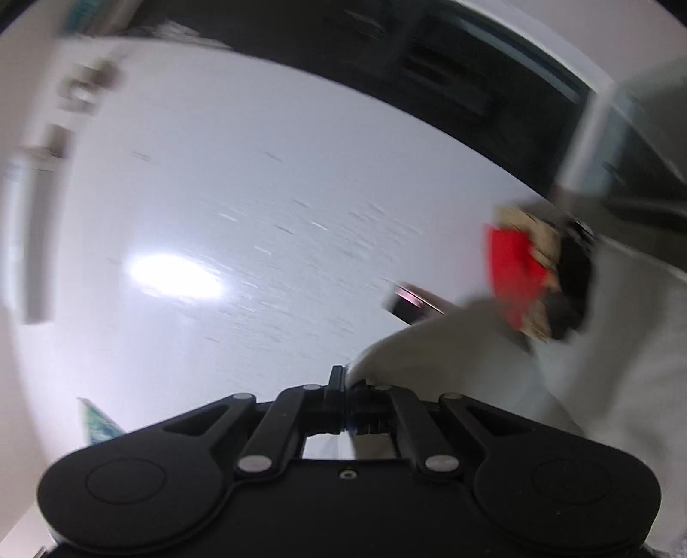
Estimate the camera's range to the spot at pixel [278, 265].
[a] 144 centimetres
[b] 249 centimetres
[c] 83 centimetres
c

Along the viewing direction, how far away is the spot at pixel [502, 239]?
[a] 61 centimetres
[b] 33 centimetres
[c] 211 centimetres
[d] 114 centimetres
a

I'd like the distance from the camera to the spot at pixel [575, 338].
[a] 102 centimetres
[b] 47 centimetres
b

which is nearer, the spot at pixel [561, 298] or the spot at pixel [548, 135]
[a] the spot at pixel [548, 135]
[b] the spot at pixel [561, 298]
b

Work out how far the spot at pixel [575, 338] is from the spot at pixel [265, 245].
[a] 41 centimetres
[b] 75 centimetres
b

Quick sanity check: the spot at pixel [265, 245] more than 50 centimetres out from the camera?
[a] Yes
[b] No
a

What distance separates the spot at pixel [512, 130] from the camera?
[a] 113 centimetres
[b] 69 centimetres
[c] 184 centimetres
b

